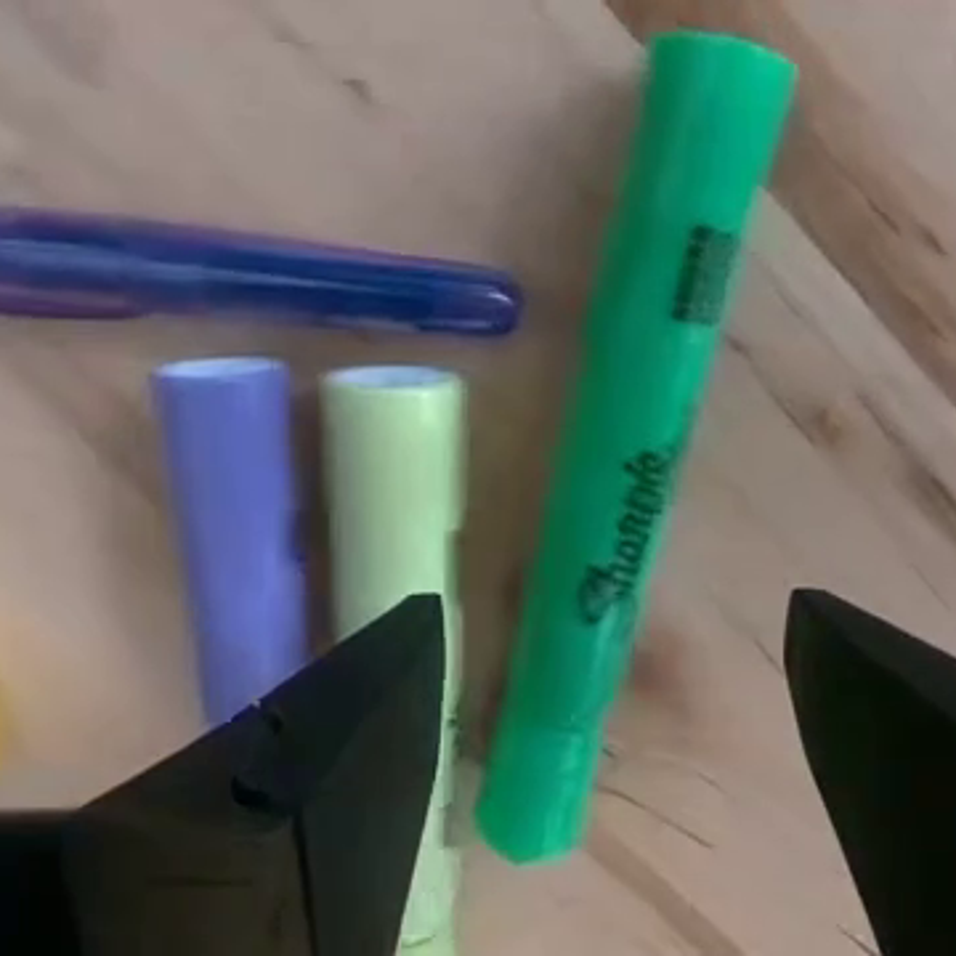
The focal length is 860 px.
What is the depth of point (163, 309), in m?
0.123
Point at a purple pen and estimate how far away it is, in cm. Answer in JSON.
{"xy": [184, 272], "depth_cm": 11.7}
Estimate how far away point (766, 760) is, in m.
0.144
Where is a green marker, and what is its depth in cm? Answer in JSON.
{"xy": [628, 455], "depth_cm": 11.4}
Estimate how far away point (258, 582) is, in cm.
12.4
